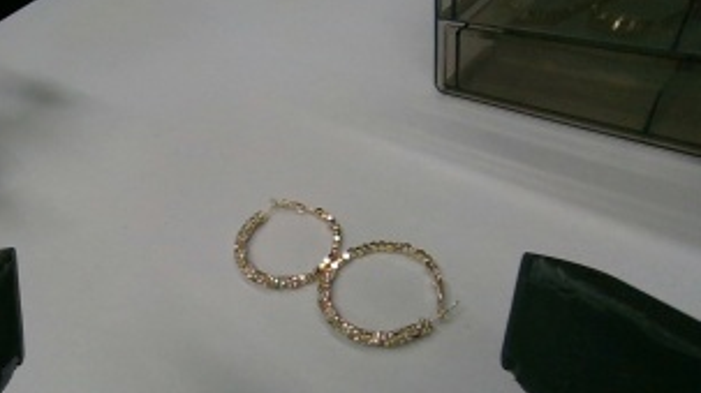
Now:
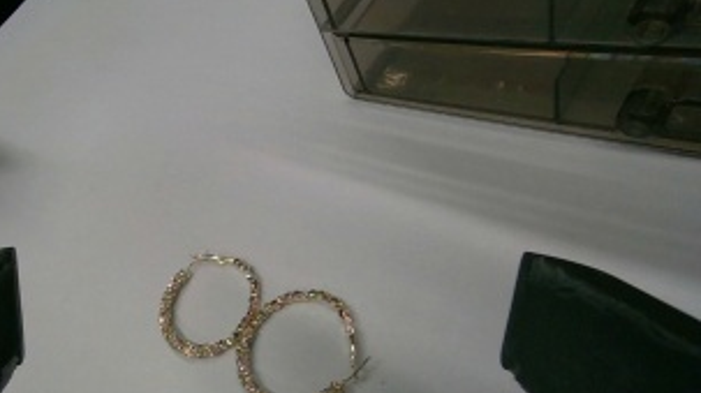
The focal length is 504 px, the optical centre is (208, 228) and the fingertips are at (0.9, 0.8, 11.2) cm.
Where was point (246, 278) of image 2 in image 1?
[328, 226]
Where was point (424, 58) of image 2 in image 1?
[529, 59]
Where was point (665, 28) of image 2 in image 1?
out of view
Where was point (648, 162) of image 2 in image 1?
out of view
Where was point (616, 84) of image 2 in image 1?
out of view
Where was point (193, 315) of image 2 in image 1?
[269, 252]
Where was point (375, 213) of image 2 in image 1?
[462, 188]
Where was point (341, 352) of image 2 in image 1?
[425, 297]
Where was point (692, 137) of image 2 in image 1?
out of view
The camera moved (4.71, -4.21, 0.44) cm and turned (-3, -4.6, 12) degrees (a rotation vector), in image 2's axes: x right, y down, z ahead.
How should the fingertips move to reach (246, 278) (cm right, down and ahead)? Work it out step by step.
In image 1: (328, 226)
Lens distortion: small
Without the rotation = (328, 226) rotated by (3, 4.6, -12) degrees = (366, 170)
Disparity in x = 366 − 246 = 120 px
Pixels from centre = 366 − 208 = 158 px
Depth = (focal length × move right − pixels from centre × move ahead) ÷ disparity = (504 × 4.71 − 158 × 0.44) ÷ 120 = (2373.84 − 69.52) ÷ 120 = 2304.32 ÷ 120 = 19.2 cm
Right of the camera = (x − centre x) × depth ÷ focal length = (246 − 208) × 19.2 ÷ 504 = 1.4 cm
Down from the camera = (y − centre y) × depth ÷ focal length = (278 − 228) × 19.2 ÷ 504 = 1.9 cm
From the fingertips = (right, down, depth) − fingertips = (1.4, 1.9, 19.2) − (0.9, 0.8, 11.2) = (0.5, 1.1, 8.0) cm
Between the fingers? no
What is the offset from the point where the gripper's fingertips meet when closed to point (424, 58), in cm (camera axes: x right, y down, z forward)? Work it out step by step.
In image 1: (529, 59)
Lens distortion: small
Without the rotation = (529, 59) rotated by (3, 4.6, -12) degrees = (548, -54)
Disparity in x = 548 − 424 = 124 px
Pixels from centre = 548 − 208 = 340 px
Depth = (focal length × move right − pixels from centre × move ahead) ÷ disparity = (504 × 4.71 − 340 × 0.44) ÷ 124 = (2373.84 − 149.6) ÷ 124 = 2224.24 ÷ 124 = 17.9 cm
Right of the camera = (x − centre x) × depth ÷ focal length = (424 − 208) × 17.9 ÷ 504 = 7.7 cm
Down from the camera = (y − centre y) × depth ÷ focal length = (58 − 228) × 17.9 ÷ 504 = -6.0 cm
From the fingertips = (right, down, depth) − fingertips = (7.7, -6.0, 17.9) − (0.9, 0.8, 11.2) = (6.8, -6.8, 6.7) cm
Between the fingers? no
